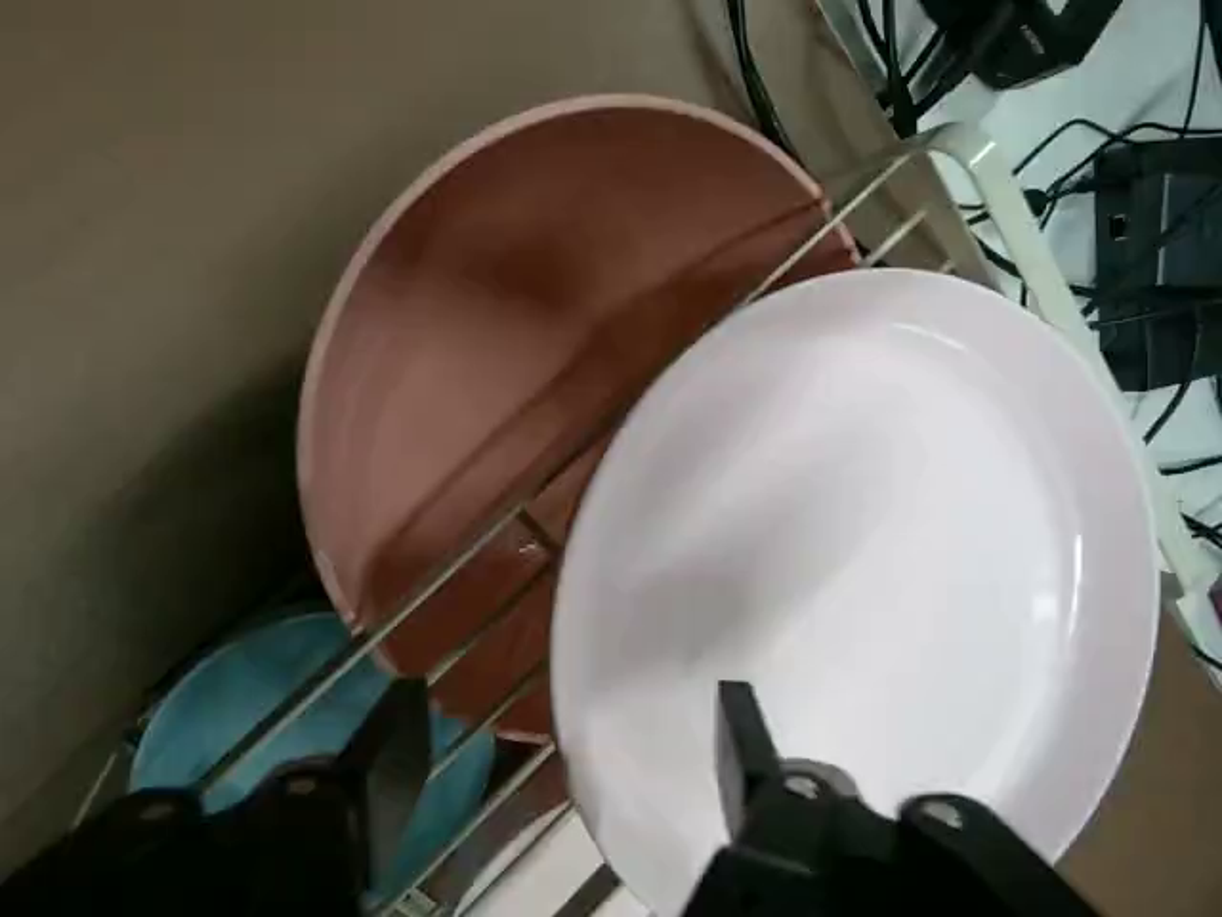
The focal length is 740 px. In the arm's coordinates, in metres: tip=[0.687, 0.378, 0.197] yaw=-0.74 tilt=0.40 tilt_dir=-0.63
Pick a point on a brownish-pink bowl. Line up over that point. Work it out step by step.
Brownish-pink bowl: pixel (548, 266)
Spot straight below the gripper: (553, 684)
Gap right in the picture ≈ 0.040 m
Gap up in the picture ≈ 0.119 m
Picture right, in the arm's axes = (cos(yaw), sin(yaw)) = (cos(-0.74), sin(-0.74)) = (0.738, -0.674)
Picture up, in the arm's axes = (-sin(yaw), cos(yaw)) = (0.674, 0.738)
Move = gap right × picture right + gap up × picture up = 0.040 × (0.738, -0.674) + 0.119 × (0.674, 0.738) = (0.110, 0.061) m
Target = tip + move = (0.687, 0.378) + (0.110, 0.061) = (0.797, 0.439) m
Distance to move = √(0.110² + 0.061²) = 0.126 m
Lined up already (within 0.02 m)? 0.126 ≥ 0.02, so no
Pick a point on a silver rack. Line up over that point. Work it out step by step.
Silver rack: pixel (562, 851)
Spot straight below the gripper: (553, 684)
Gap right in the picture ≈ 0.056 m
Gap up in the picture ≈ -0.155 m
Picture right, in the arm's axes = (cos(yaw), sin(yaw)) = (cos(-0.74), sin(-0.74)) = (0.738, -0.674)
Picture up, in the arm's axes = (-sin(yaw), cos(yaw)) = (0.674, 0.738)
Move = gap right × picture right + gap up × picture up = 0.056 × (0.738, -0.674) + (-0.155) × (0.674, 0.738) = (-0.063, -0.152) m
Target = tip + move = (0.687, 0.378) + (-0.063, -0.152) = (0.624, 0.226) m
Distance to move = √((-0.063)² + (-0.152)²) = 0.165 m
Lined up already (within 0.02 m)? 0.165 ≥ 0.02, so no
